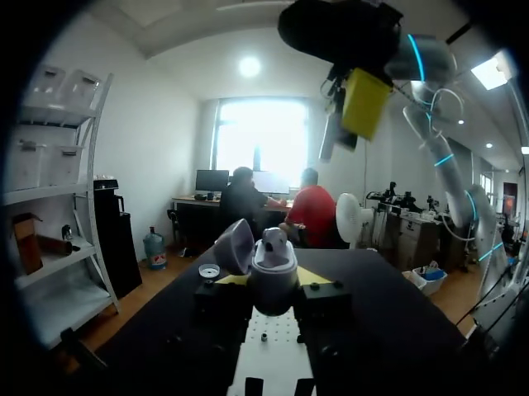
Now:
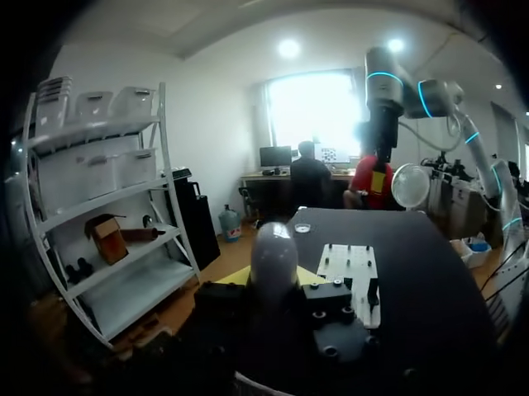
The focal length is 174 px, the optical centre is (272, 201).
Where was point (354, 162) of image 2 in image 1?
[293, 194]
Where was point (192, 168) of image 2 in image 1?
[120, 180]
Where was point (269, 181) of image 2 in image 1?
[201, 207]
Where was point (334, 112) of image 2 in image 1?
[280, 141]
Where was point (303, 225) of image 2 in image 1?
[211, 267]
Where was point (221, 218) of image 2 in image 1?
[145, 241]
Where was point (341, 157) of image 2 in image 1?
[280, 187]
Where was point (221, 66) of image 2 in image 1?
[178, 74]
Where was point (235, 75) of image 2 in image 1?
[189, 88]
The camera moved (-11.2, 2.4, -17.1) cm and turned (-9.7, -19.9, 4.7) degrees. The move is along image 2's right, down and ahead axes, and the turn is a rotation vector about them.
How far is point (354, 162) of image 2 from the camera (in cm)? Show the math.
Same point in image 1: (293, 194)
Lens distortion: too large to triangulate
Depth by eye ≈ 260.1 cm
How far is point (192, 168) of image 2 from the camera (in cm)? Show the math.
Same point in image 1: (120, 180)
Lens distortion: too large to triangulate
Depth by eye ≈ 193.3 cm
